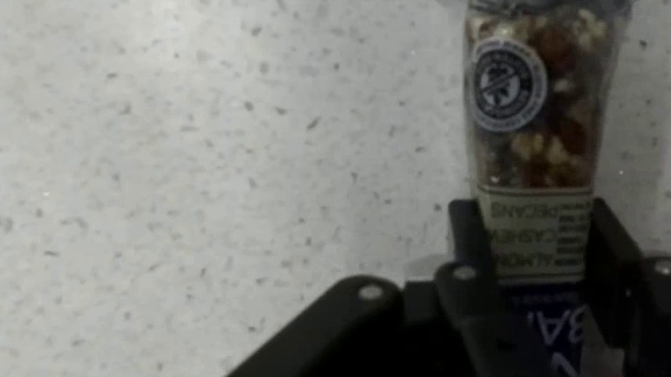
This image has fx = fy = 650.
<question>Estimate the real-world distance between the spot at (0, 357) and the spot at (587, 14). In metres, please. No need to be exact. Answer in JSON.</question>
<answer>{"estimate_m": 0.17}</answer>
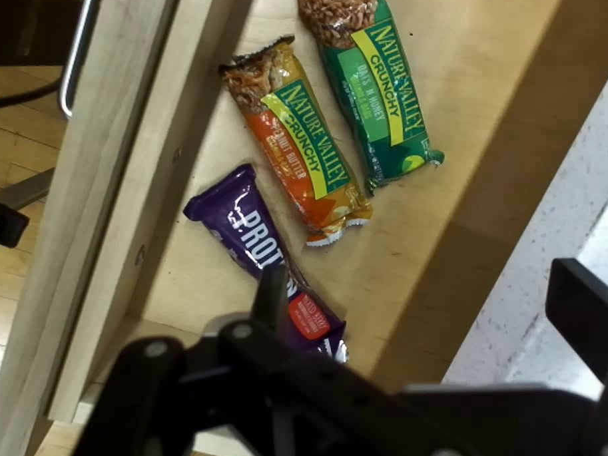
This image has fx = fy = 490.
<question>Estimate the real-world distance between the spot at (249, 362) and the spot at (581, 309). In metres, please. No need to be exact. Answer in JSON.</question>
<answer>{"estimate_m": 0.10}</answer>
